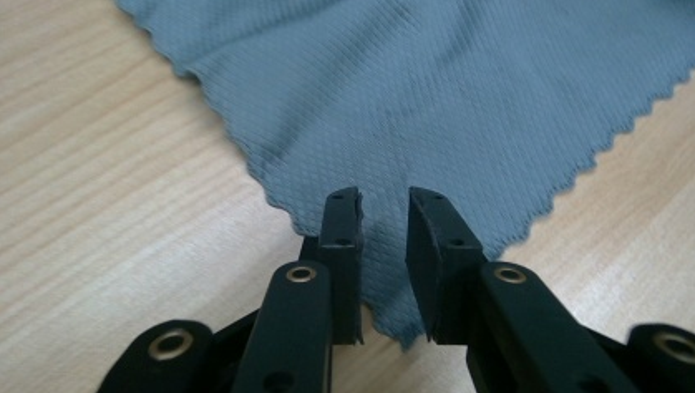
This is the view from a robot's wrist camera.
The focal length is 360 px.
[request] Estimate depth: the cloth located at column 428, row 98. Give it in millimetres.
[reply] About 144 millimetres
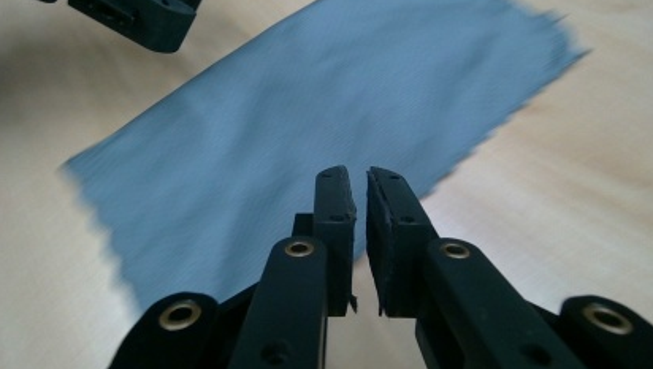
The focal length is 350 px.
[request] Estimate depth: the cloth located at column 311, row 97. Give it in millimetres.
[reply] About 170 millimetres
